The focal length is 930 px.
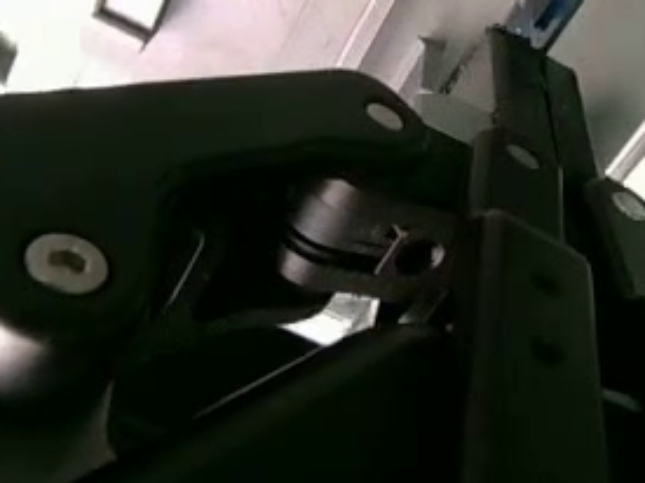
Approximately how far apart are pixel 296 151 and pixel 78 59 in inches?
6.53

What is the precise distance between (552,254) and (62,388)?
5.2 centimetres

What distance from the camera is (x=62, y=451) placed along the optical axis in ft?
0.254

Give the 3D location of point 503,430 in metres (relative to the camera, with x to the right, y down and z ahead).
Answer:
(0.015, 0.015, 0.076)

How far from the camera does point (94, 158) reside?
0.090 meters

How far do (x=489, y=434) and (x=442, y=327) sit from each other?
22 mm

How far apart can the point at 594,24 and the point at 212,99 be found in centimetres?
14.2

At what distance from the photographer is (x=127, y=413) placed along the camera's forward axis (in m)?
0.087

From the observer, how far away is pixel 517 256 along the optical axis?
0.096m

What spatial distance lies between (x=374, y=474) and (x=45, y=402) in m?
0.026

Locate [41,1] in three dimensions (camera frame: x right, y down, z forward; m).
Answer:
(-0.069, -0.060, 0.237)

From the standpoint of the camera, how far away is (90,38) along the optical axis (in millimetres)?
241

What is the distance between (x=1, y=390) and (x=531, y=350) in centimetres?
4.5

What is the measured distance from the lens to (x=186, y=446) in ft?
0.239

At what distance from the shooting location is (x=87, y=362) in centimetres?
7.5

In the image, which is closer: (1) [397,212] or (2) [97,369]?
(2) [97,369]

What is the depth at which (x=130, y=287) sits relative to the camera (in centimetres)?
7.9

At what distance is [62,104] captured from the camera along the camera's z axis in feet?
0.306

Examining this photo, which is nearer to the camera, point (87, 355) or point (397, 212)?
point (87, 355)

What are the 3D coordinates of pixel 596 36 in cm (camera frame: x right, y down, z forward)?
(6.7, -5.0, 21.8)
